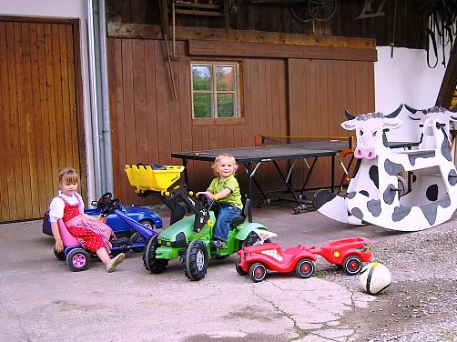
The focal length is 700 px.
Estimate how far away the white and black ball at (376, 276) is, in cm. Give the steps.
Edge pixels: (357, 278), (391, 278)
Actual size ≈ 27.5 cm
Apparent size = 391 - 357 = 34 px
Depth = focal length · actual size / apparent size = 700 · 27.5 / 34 = 566.2 cm
